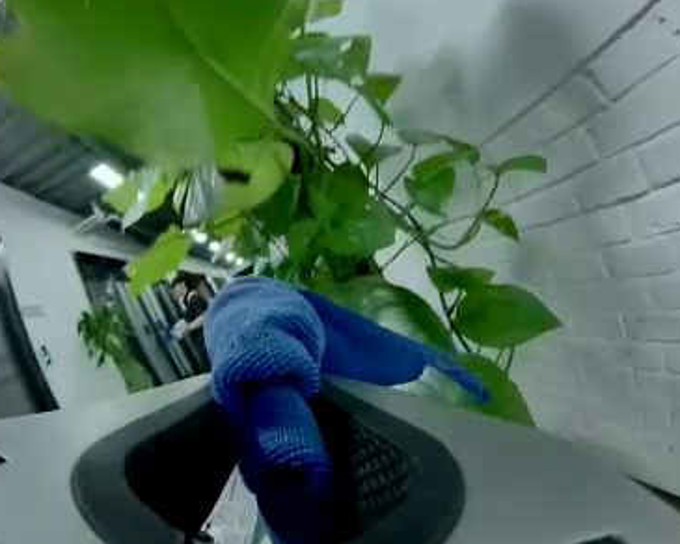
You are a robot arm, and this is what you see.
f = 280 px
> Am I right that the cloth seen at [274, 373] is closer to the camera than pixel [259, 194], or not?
Yes.
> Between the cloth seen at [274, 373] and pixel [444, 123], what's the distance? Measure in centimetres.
63.7 centimetres.
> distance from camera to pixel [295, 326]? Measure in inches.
3.6 inches.
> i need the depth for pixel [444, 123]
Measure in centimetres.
55.8 centimetres.
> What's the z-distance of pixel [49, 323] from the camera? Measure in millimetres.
1884 millimetres.
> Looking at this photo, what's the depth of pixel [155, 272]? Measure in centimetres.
53.2 centimetres.
